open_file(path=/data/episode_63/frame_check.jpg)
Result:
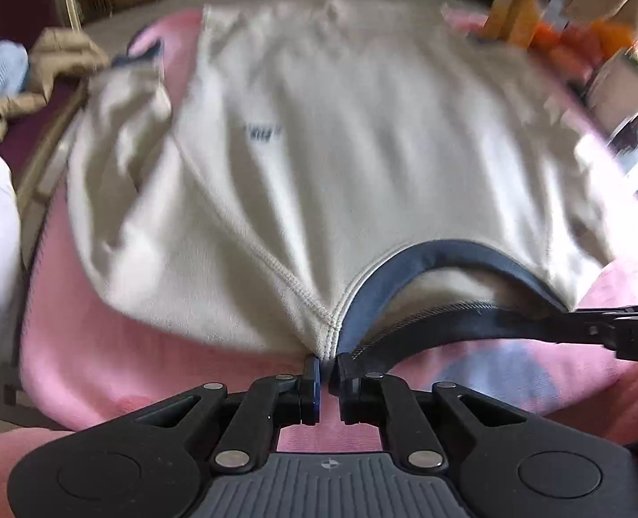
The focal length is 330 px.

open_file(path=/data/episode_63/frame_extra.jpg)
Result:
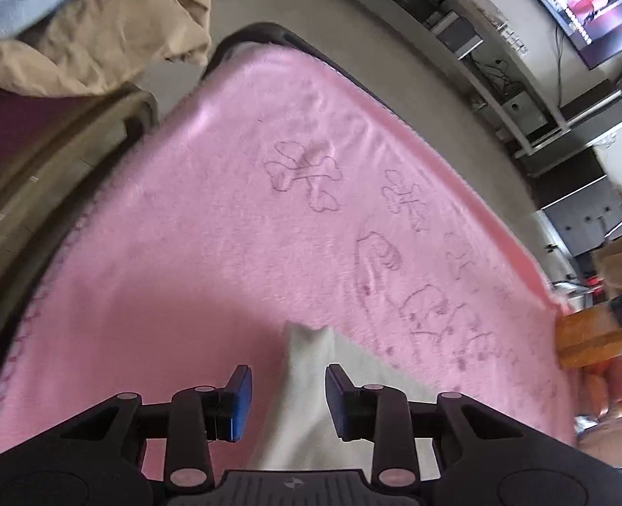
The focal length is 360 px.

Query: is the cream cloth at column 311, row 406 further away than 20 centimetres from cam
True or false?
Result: false
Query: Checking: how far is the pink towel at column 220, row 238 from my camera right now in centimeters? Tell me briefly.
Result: It's about 20.9 centimetres away.
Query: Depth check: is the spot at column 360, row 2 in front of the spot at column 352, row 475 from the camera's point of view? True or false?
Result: false
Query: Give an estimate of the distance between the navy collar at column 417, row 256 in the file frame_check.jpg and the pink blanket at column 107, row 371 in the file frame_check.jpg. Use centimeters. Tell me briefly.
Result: roughly 19.7 centimetres
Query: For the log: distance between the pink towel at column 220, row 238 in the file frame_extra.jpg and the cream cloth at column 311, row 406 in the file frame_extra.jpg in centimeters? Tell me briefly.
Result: Around 10.9 centimetres.
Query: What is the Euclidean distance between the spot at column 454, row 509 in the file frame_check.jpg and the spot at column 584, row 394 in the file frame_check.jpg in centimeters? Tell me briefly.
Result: Straight line: 22.1 centimetres.
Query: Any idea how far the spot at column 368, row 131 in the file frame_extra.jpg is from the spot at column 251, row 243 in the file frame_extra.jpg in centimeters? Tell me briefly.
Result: Estimated: 20.2 centimetres.
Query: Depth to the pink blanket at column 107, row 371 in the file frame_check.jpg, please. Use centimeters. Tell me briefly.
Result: About 15.8 centimetres from the camera.
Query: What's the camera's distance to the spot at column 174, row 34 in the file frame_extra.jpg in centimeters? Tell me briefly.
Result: Around 16.8 centimetres.
